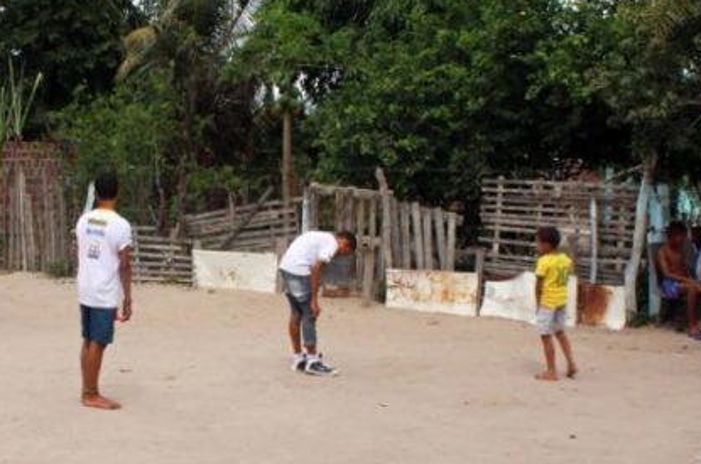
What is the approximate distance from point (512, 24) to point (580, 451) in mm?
7506

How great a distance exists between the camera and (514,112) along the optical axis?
1429 centimetres

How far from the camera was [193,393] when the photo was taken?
29.0ft

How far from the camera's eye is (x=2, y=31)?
77.8ft

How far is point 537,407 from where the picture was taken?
8556 millimetres

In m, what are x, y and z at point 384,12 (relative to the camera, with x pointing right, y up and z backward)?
(0.54, 3.53, -19.17)

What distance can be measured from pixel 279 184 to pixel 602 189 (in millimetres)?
6729

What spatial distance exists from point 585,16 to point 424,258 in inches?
133

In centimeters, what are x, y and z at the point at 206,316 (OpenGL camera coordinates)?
(-169, -99, -1380)

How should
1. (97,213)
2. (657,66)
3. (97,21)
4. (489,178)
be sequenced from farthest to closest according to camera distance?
(97,21) > (489,178) > (657,66) > (97,213)

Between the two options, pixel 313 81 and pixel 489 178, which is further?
pixel 313 81

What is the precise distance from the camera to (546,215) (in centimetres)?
1359

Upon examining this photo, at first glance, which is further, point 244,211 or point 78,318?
point 244,211

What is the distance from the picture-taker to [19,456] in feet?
22.0

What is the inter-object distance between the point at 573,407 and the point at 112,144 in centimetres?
1020

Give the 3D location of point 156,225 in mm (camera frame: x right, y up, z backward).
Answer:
(-2851, 100, -17230)

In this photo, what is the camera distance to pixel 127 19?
22.3 m

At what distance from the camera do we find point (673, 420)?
26.4 feet

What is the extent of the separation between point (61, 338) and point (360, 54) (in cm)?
703

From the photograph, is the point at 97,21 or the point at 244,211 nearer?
the point at 244,211

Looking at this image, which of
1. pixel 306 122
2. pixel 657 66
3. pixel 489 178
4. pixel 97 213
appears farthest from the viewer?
pixel 306 122

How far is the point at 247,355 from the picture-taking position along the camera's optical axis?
10877 millimetres

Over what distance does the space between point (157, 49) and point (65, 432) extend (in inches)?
445
